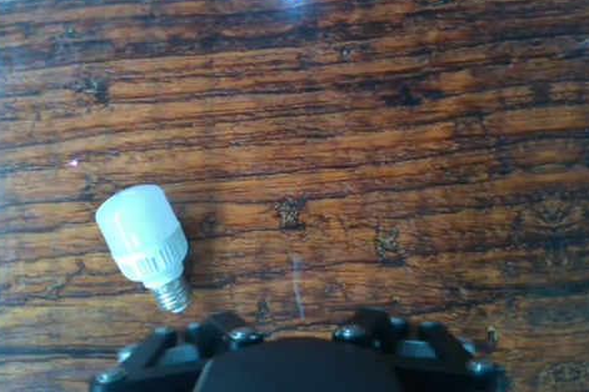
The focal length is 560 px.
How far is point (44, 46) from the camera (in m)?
0.44
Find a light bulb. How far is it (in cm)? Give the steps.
Pixel: (136, 221)
Edge pixels: (122, 191), (181, 309)
Apparent size = sqrt((181 - 122)^2 + (309 - 191)^2) = 132 px
Actual size ≈ 9.7 cm
Depth = focal length * actual size / apparent size = 560 * 9.7 / 132 = 41.2 cm
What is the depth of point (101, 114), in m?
0.43
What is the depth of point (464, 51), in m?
0.43
